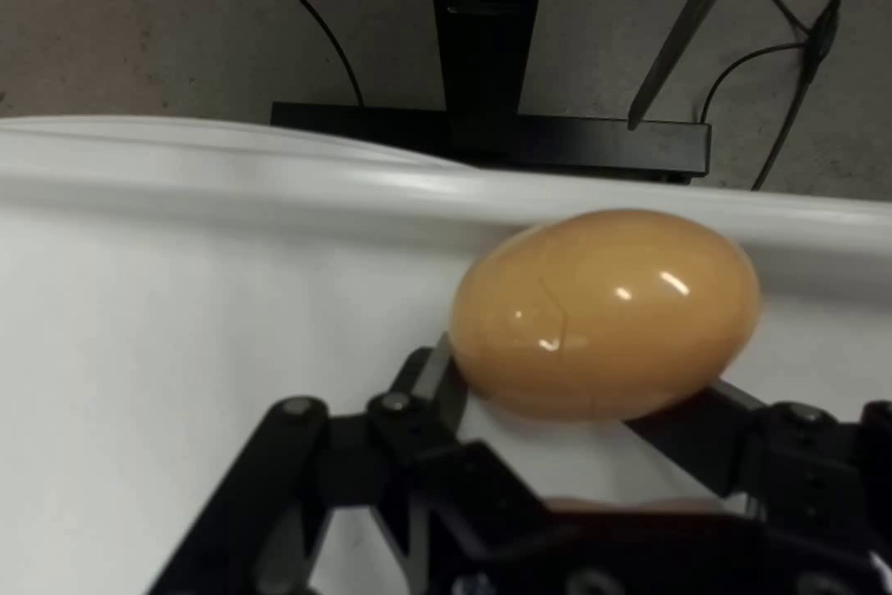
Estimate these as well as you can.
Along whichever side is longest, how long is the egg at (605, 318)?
around 6.5 centimeters

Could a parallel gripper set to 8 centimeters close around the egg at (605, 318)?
yes

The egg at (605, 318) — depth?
around 11.9 centimeters

